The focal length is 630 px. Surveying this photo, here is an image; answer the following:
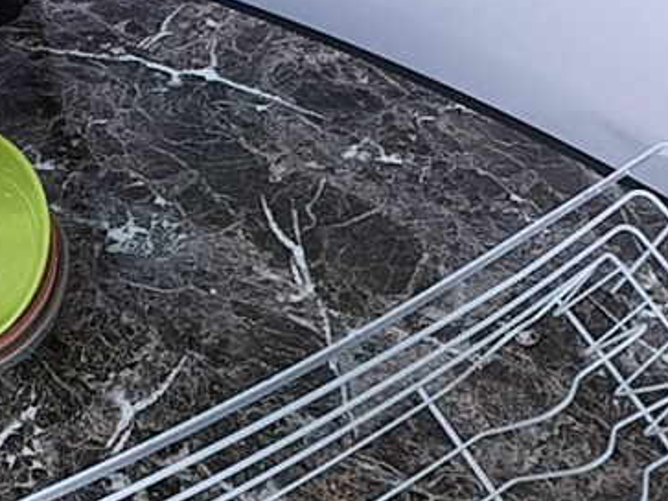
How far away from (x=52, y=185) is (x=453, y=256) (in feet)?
0.915

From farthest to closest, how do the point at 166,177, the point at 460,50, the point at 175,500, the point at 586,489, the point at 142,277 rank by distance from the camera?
1. the point at 460,50
2. the point at 166,177
3. the point at 142,277
4. the point at 586,489
5. the point at 175,500

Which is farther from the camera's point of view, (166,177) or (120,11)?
(120,11)

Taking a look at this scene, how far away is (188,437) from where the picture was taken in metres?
0.327

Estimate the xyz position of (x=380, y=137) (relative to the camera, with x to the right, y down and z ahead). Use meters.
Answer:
(0.034, -0.083, 0.462)

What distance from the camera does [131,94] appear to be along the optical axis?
46.0 cm

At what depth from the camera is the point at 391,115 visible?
0.477 meters

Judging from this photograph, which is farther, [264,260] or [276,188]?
[276,188]

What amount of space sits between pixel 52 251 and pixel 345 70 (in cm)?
29.4

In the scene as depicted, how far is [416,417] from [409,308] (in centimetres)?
6.9

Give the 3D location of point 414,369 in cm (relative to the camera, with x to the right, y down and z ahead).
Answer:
(4.8, 6.9, 36.5)

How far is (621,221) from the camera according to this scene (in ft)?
1.464

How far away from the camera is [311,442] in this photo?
0.334 metres

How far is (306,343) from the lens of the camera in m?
0.367

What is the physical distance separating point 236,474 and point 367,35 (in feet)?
1.244

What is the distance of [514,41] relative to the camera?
0.464 m

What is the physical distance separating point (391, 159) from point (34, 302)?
0.270m

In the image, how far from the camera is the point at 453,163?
45.7 cm

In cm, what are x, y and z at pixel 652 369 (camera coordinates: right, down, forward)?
(21.3, 7.8, 38.0)

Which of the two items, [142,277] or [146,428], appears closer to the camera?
[146,428]

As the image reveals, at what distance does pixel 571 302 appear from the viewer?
40.2cm

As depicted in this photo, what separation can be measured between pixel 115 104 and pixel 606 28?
37.4 centimetres

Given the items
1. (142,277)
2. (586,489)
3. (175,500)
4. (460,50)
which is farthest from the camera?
(460,50)
